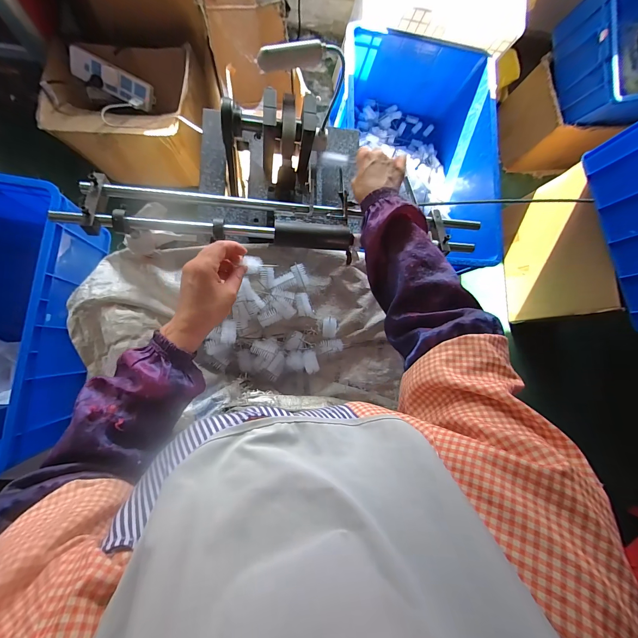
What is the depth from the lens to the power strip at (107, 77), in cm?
95.6
